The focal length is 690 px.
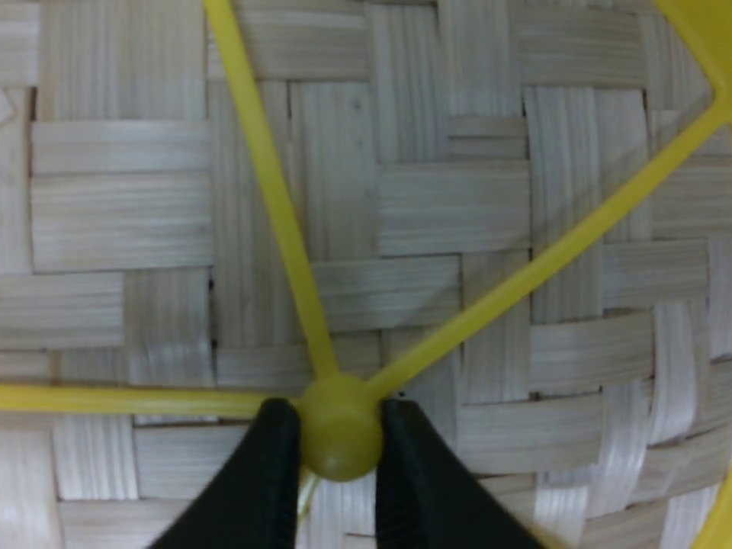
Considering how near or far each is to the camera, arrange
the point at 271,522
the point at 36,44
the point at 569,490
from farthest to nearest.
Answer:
the point at 569,490 > the point at 36,44 > the point at 271,522

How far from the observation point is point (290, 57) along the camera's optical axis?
125mm

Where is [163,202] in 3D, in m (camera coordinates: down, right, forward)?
(-0.013, -0.037, 0.125)

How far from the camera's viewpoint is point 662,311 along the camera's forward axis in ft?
0.50

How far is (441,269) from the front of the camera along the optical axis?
13.5 centimetres

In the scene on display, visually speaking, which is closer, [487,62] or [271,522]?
[271,522]

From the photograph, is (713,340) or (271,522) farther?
(713,340)

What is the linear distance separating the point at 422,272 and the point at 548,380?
34 millimetres

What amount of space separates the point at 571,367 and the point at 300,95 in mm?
76

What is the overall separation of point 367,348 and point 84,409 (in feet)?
0.18

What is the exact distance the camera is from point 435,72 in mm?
132

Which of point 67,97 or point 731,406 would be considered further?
point 731,406

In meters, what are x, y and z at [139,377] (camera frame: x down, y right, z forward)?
(0.019, -0.042, 0.127)

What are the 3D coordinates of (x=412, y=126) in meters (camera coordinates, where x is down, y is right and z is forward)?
(-0.028, 0.009, 0.133)

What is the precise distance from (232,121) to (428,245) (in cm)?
4.4

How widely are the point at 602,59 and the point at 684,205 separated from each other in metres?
0.04

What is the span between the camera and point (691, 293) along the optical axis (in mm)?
153

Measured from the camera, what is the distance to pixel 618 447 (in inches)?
5.77

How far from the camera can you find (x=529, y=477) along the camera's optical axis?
14.2cm

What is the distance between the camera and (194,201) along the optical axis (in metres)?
0.13

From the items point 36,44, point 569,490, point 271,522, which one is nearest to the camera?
point 271,522

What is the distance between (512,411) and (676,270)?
0.157 ft

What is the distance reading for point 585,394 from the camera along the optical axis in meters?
0.14
